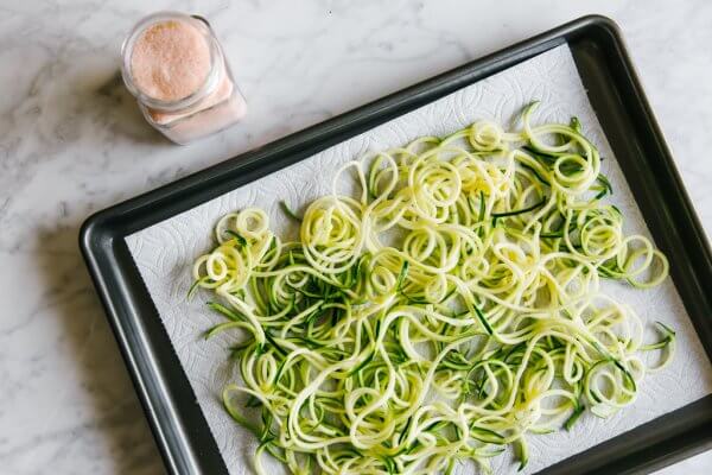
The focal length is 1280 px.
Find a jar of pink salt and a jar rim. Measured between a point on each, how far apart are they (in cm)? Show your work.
Jar of pink salt: pixel (180, 76), depth ≈ 75.3 cm
Jar rim: pixel (191, 96), depth ≈ 74.9 cm
Difference across the image ≈ 1.4 cm
Depth difference = 75.3 - 74.9 = 0.4 cm
Straight-line distance = √(difference across the image² + depth difference²) = √(1.4² + 0.4²) = 1.5 cm
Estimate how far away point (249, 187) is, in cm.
79.7
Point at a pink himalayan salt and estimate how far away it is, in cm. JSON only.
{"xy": [170, 61], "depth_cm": 75.6}
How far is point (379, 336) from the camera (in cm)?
77.6
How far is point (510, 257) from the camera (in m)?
0.789
